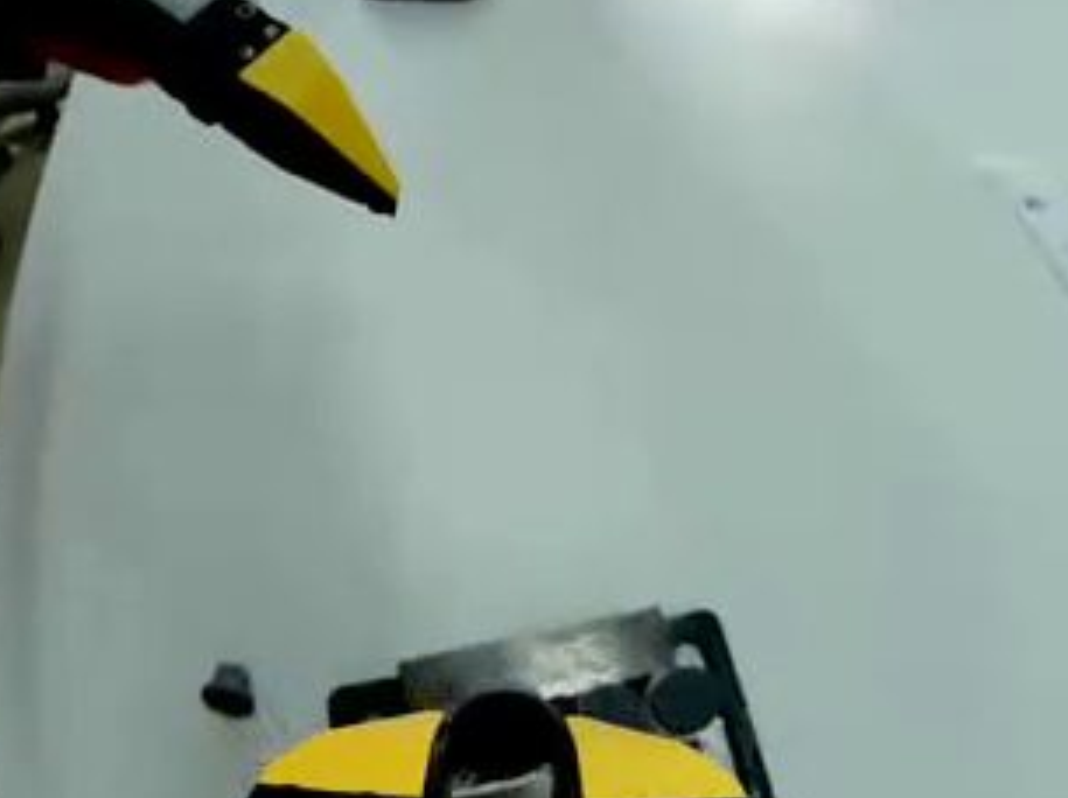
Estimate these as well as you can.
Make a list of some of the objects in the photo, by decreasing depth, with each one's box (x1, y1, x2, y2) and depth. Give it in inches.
small black plastic part: [200, 662, 256, 718], 8.8 in
small black plastic part: [648, 665, 728, 738], 6.8 in

